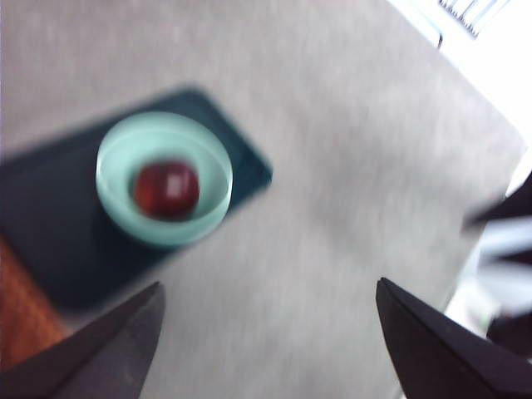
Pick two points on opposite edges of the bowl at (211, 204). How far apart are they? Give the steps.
Actual size ~ 12.3 cm
Opposite edges: (96, 179), (232, 179)
Size in the image = 232 - 96 = 136 px
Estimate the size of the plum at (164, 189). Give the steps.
Actual size ~ 6.1 cm
Opposite edges: (135, 189), (199, 189)
Size in the image = 199 - 135 = 64 px
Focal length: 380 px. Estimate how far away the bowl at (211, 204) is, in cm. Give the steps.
Depth = focal length * actual size / size in the image = 380 * 12.3 / 136 = 34.4 cm
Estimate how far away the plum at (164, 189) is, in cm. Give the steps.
Depth = focal length * actual size / size in the image = 380 * 6.1 / 64 = 36.2 cm
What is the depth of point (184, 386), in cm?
32.2
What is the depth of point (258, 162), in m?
0.469
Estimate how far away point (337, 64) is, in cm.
64.5
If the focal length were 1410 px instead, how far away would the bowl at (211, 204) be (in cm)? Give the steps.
Depth = focal length * actual size / size in the image = 1410 * 12.3 / 136 = 127.5 cm
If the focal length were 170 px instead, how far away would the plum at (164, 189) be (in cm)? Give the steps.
Depth = focal length * actual size / size in the image = 170 * 6.1 / 64 = 16.2 cm
